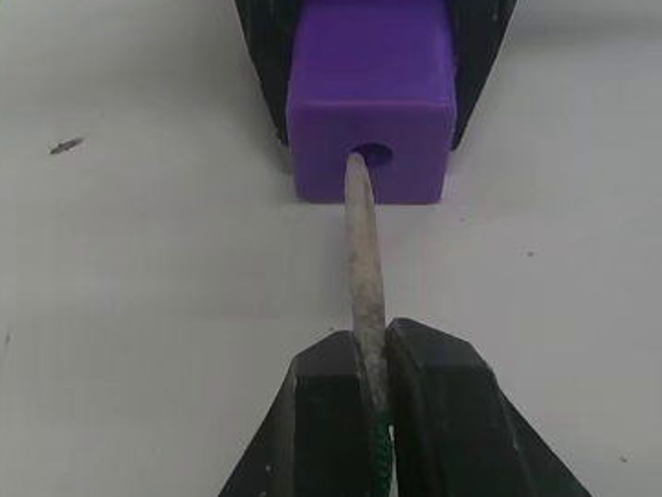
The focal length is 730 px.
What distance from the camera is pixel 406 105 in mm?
121

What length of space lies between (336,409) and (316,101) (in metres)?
0.06

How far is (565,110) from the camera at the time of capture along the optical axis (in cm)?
15.1

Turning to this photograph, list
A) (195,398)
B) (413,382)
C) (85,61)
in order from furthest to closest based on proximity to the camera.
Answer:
(85,61) > (195,398) > (413,382)

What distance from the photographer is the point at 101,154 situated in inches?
5.97

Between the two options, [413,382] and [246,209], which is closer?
[413,382]

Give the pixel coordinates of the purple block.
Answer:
(373, 92)

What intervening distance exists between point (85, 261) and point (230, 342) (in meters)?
0.03

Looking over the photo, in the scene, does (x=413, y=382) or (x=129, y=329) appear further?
(x=129, y=329)

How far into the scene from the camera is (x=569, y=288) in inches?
5.09

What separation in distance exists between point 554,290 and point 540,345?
0.038 ft

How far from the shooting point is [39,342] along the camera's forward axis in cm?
12.8

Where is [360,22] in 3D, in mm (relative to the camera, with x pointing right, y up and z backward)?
(5, 40, -130)

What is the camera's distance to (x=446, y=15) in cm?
13.2

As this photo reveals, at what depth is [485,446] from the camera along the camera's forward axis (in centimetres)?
6.8

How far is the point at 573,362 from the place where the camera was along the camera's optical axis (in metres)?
0.12

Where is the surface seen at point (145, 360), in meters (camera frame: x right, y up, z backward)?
(-0.033, -0.020, -0.125)

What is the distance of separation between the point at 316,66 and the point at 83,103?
6.3 cm

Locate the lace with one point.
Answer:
(364,261)
